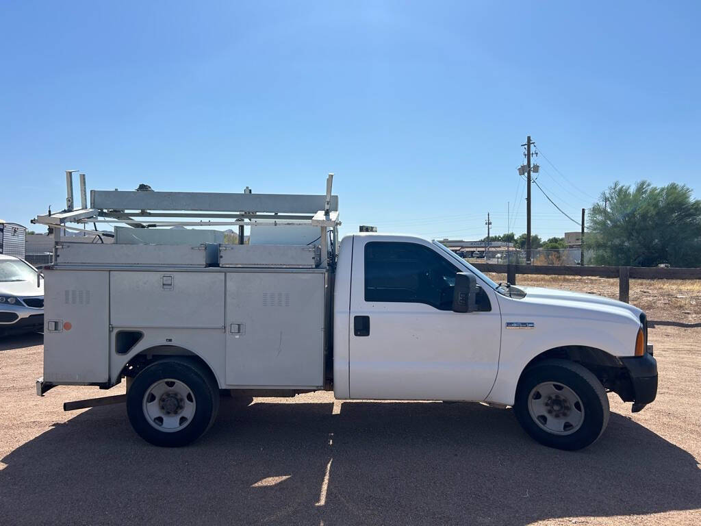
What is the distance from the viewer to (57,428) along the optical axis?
5500 mm

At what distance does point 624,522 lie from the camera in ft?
12.0

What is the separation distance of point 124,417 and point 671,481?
546cm

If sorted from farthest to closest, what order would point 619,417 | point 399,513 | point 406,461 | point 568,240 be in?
1. point 568,240
2. point 619,417
3. point 406,461
4. point 399,513

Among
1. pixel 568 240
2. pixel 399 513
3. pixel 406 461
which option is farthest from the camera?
pixel 568 240

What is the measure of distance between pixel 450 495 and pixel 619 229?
3165cm

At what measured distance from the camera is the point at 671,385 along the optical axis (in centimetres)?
702

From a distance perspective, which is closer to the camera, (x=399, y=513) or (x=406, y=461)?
(x=399, y=513)

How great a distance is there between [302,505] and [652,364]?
3446 millimetres

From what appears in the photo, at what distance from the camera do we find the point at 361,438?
5.25 meters

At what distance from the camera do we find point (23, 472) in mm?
4391

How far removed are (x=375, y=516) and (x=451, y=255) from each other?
8.11 feet

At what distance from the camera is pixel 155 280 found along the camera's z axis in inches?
194

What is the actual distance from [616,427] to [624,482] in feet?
4.71

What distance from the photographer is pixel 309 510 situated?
12.5 feet

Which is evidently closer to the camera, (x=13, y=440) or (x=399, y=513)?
(x=399, y=513)

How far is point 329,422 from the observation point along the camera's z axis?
5758 mm

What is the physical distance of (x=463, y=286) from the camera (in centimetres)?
472

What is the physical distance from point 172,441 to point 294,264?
203cm

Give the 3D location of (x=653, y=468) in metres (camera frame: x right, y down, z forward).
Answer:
(2.64, 1.79, 4.54)

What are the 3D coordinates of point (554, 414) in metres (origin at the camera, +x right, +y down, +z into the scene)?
(1.95, 1.44, 4.98)

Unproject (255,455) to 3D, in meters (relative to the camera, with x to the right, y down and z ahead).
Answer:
(-0.88, 1.78, 4.82)

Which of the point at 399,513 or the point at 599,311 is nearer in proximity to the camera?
the point at 399,513
